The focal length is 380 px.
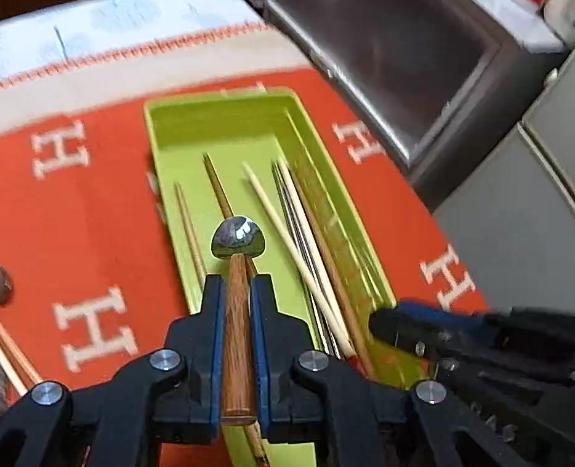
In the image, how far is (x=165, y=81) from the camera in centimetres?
31.9

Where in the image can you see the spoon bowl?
[239,238]

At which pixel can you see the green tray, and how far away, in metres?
(233, 120), 0.285 metres

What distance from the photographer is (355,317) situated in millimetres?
254

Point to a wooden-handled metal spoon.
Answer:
(237, 329)

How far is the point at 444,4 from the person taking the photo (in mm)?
485

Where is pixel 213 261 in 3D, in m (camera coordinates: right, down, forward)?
(-0.049, 0.019, 0.252)

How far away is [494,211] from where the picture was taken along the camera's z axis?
580mm

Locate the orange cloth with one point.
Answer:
(85,206)

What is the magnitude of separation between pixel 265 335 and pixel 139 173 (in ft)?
0.705

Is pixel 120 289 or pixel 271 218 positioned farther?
pixel 271 218

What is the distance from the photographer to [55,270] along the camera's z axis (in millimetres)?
217

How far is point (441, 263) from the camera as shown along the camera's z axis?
0.305 meters

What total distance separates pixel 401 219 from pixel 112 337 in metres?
0.242

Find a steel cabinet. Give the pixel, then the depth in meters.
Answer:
[405, 40], 0.585 meters

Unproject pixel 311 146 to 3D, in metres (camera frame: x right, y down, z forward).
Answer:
(0.018, -0.064, 0.276)

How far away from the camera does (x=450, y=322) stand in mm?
168

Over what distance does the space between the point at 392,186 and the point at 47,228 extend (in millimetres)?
285

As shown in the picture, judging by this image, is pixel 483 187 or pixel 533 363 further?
pixel 483 187

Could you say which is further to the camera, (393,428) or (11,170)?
(11,170)

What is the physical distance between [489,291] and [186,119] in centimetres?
61.6

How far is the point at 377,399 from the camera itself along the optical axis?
0.078 meters
